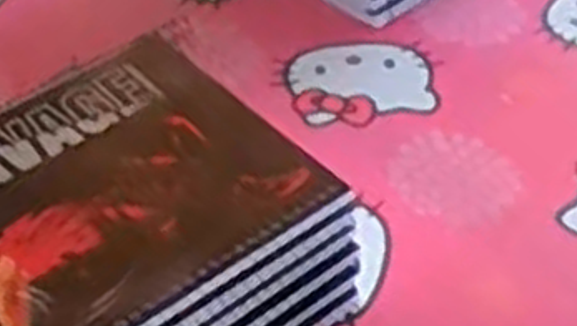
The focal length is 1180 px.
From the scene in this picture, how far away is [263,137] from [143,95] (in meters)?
0.07

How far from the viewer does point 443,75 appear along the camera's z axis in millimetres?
667

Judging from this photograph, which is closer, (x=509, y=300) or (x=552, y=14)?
(x=509, y=300)

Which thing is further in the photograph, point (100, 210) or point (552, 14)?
point (552, 14)

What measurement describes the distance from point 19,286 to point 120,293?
41 mm

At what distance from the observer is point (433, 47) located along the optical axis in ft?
2.25

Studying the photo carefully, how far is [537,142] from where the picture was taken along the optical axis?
2.034 ft

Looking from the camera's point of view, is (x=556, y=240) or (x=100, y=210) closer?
(x=100, y=210)

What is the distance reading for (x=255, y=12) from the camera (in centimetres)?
72.1

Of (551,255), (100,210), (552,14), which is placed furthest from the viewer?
(552,14)

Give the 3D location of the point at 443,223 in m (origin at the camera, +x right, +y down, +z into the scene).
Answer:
(0.077, 0.030, 0.585)

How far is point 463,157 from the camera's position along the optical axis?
618 mm

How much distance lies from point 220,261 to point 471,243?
0.15 meters

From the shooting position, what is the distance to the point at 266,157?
512 millimetres

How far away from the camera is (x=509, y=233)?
0.58 m

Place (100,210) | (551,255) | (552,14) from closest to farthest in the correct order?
1. (100,210)
2. (551,255)
3. (552,14)

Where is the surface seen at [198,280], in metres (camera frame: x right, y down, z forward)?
(-0.036, 0.046, 0.472)

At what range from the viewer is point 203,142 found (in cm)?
52.9

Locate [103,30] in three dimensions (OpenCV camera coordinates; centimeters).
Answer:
(-11.3, -8.1, 72.5)

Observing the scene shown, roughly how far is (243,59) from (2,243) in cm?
22.6

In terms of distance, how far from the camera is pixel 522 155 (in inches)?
24.27

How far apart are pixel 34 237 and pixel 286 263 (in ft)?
0.34

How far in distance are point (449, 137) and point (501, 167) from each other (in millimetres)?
34
